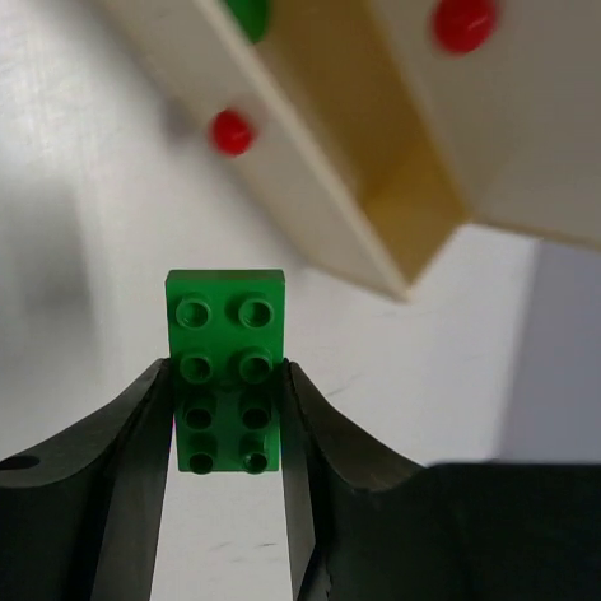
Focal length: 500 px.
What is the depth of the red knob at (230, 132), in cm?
20.0
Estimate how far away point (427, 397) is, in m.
0.43
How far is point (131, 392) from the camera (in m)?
0.11
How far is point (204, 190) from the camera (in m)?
0.26
